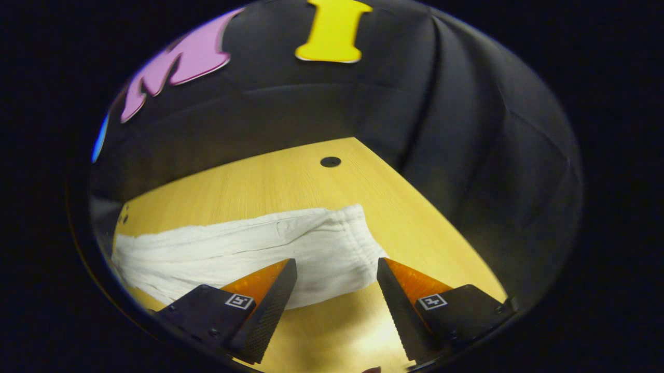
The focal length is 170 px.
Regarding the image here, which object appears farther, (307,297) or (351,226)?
(351,226)

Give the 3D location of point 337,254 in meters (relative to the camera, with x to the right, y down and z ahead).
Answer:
(0.006, 0.098, 0.209)

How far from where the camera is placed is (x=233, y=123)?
0.342m

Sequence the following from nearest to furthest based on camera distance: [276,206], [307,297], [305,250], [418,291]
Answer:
1. [418,291]
2. [307,297]
3. [305,250]
4. [276,206]

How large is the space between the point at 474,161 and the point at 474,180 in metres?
0.057

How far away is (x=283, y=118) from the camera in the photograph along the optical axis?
1.285 ft

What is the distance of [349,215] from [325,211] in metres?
0.041

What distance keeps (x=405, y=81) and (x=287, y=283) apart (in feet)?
1.929

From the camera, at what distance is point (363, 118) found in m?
0.471

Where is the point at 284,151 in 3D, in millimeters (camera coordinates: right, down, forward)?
(-151, -136, 482)

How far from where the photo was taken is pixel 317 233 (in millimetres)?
237

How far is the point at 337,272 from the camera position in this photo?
0.189m

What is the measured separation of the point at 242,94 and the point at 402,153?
51.7 cm

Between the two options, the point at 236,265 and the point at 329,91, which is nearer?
the point at 236,265

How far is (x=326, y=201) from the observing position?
316 mm

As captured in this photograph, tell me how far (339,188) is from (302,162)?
0.492ft

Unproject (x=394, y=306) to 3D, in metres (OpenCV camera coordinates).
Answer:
(0.041, 0.088, 0.080)

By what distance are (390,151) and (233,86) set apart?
52.1cm

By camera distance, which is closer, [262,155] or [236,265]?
[236,265]

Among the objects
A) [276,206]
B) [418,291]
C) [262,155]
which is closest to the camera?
[418,291]

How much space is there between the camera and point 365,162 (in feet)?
1.390

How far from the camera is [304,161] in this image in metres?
0.434

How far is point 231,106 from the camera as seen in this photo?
0.303m
